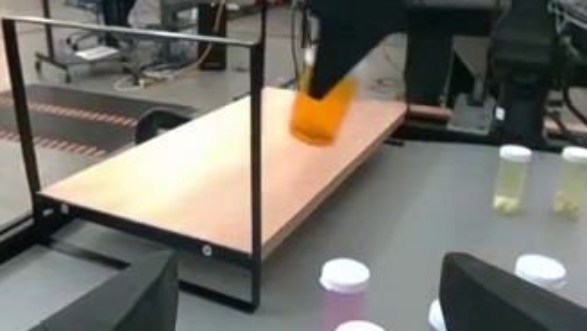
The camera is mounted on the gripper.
Prompt: Guess how far the point at (x=392, y=201) is from the lens. Report lengths in millimeters.
Response: approximately 586 millimeters

Prompt: What's the distance to the point at (x=385, y=301) from the camera position? Report lengths in millimeters.
Response: approximately 428 millimeters

Prompt: At what distance from the camera does the point at (x=584, y=231) appear? Report lengths in millimeters.
Response: approximately 539 millimeters

